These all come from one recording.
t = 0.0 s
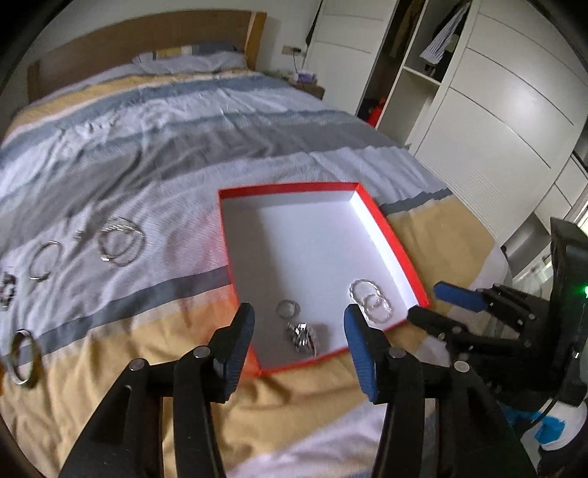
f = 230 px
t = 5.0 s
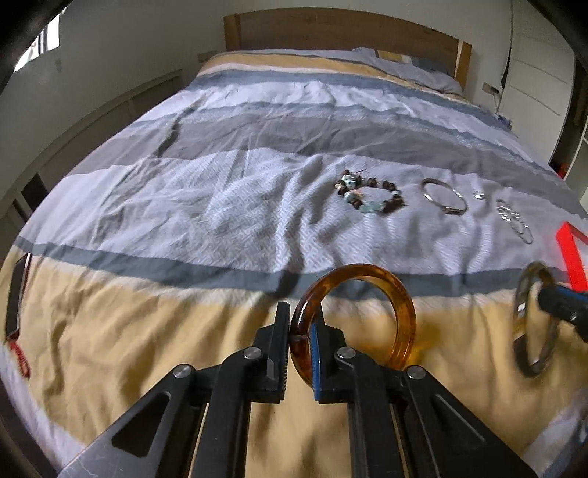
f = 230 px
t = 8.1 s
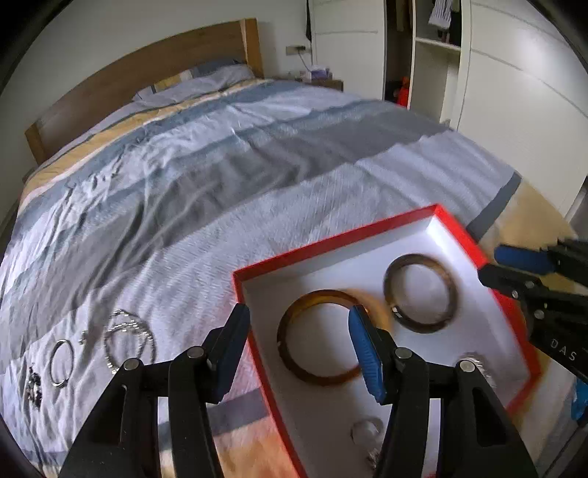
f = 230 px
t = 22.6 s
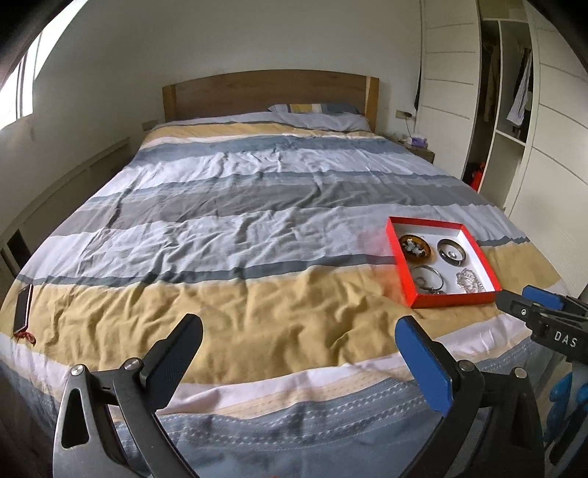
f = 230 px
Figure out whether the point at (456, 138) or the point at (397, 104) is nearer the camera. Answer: point at (456, 138)
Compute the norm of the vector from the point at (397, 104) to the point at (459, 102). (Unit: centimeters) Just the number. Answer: 66.8
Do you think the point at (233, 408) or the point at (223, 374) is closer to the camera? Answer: point at (233, 408)
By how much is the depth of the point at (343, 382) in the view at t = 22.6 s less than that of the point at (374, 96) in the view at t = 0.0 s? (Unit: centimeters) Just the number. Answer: 111.7
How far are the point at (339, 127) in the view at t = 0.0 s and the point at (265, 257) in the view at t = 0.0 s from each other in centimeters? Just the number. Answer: 49.9
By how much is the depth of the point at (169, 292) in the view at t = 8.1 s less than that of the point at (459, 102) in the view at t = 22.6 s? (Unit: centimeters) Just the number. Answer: 95.4
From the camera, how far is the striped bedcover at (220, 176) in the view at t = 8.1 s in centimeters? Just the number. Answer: 31.6
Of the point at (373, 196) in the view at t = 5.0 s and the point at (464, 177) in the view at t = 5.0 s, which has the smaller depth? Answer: point at (373, 196) in the view at t = 5.0 s
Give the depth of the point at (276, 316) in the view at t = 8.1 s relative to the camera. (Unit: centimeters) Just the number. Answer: 17.5
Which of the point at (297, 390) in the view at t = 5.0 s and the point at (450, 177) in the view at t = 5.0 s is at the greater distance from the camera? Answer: point at (450, 177) in the view at t = 5.0 s
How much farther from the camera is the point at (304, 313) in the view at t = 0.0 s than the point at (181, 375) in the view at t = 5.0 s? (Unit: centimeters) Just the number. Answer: 16.9
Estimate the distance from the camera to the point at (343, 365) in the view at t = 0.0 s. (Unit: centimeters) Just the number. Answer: 20.0
